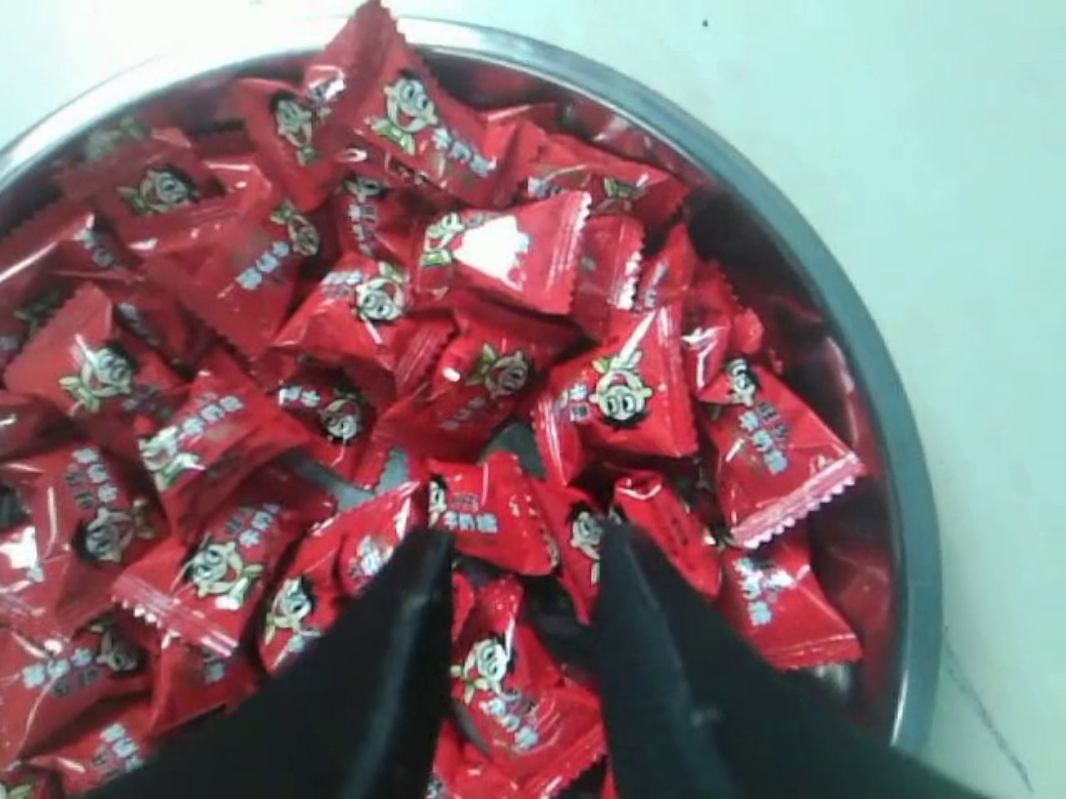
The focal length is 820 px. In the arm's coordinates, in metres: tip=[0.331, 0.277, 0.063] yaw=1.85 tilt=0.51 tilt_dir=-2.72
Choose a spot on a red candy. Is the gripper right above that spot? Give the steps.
Red candy: pixel (783, 461)
Where the gripper would land: (541, 554)
Gap right in the picture ≈ 0.050 m
Gap up in the picture ≈ 0.020 m
Picture right, in the arm's axes = (cos(yaw), sin(yaw)) = (cos(1.85), sin(1.85)) = (-0.276, 0.961)
Picture up, in the arm's axes = (-sin(yaw), cos(yaw)) = (-0.961, -0.276)
Move = gap right × picture right + gap up × picture up = 0.050 × (-0.276, 0.961) + 0.020 × (-0.961, -0.276) = (-0.033, 0.043) m
Target = tip + move = (0.331, 0.277) + (-0.033, 0.043) = (0.298, 0.320) m
Length of the move = √((-0.033)² + 0.043²) = 0.054 m
Lined up (within 0.02 m)? 0.054 ≥ 0.02, so no
